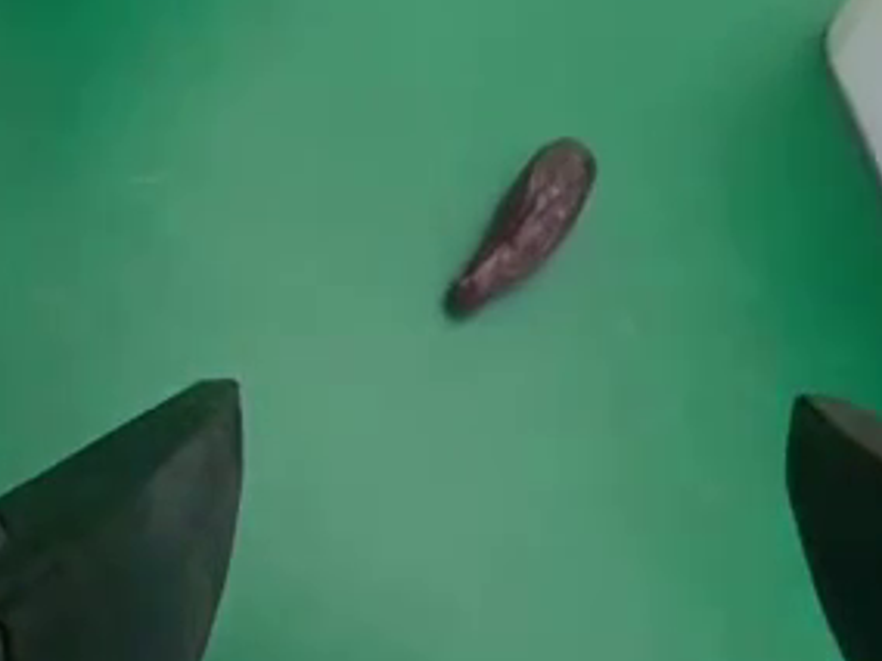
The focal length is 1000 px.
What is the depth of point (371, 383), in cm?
26.3
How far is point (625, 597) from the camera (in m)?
0.254
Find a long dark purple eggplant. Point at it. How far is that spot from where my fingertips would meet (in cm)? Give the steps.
Where the fingertips would meet: at (531, 423), depth ≈ 10.9 cm
Long dark purple eggplant: at (541, 203), depth ≈ 27.4 cm
Forward = object depth - fingertip depth = 27.4 - 10.9 = 16.5 cm
Right of the fingertips ≈ 1.9 cm
Down from the fingertips ≈ -3.2 cm
Straight-line distance = √(forward² + right² + down²) = √(16.5² + 1.9² + (-3.2)²) = 16.9 cm
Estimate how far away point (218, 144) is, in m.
0.281
